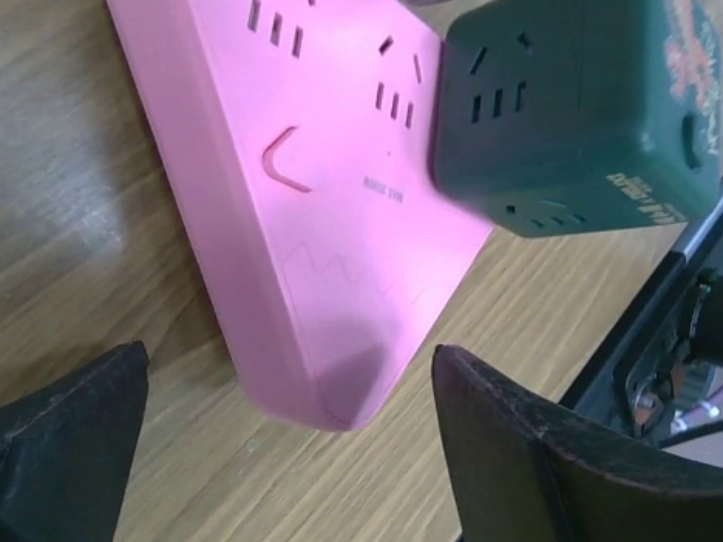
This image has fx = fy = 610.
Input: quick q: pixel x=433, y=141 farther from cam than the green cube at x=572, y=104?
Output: yes
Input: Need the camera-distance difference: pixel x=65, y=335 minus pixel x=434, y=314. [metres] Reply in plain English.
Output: Roughly -0.029 m.
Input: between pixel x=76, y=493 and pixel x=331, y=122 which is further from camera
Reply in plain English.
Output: Pixel x=331, y=122 sits farther back.
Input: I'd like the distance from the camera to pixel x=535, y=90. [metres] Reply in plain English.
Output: 0.153 m or so.
